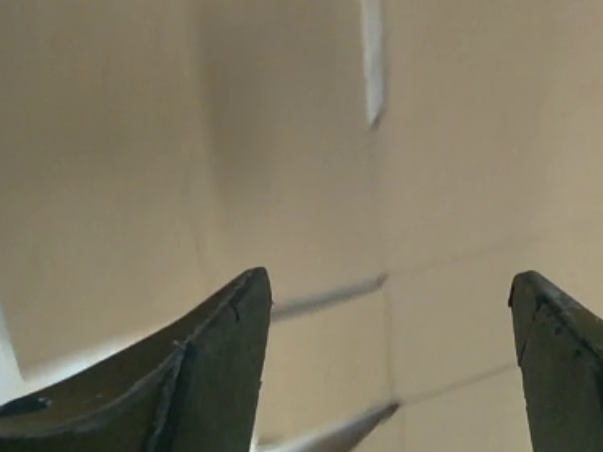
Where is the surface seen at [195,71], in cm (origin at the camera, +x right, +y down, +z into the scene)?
(-3.1, -4.6, 19.2)

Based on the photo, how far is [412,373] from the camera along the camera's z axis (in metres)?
0.26

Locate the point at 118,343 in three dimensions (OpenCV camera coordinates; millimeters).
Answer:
(-59, 38, 216)

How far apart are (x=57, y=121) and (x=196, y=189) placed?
0.144ft

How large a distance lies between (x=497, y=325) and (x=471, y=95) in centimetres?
10.3

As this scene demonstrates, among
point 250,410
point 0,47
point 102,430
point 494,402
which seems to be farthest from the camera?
point 494,402

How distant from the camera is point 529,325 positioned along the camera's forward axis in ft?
0.42

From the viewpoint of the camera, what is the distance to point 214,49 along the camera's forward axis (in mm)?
191

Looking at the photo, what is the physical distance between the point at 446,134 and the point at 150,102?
10.2cm

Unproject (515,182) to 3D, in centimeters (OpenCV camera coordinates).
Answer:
(8.5, -1.7, 24.3)

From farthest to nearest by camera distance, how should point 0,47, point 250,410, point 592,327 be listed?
point 0,47
point 250,410
point 592,327

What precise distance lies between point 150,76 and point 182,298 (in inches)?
2.88

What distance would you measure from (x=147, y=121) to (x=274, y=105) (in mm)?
39

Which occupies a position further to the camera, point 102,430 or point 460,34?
point 460,34

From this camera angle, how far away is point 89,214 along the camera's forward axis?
0.20 metres

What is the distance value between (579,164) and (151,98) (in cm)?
17.0

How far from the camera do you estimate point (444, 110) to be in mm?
221

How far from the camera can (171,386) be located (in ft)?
0.29

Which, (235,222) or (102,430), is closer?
(102,430)

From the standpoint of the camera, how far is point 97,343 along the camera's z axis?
214 mm

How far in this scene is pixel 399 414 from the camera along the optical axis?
26.6 cm

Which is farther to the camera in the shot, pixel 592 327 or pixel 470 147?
pixel 470 147

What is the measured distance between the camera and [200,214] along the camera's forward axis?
209 millimetres
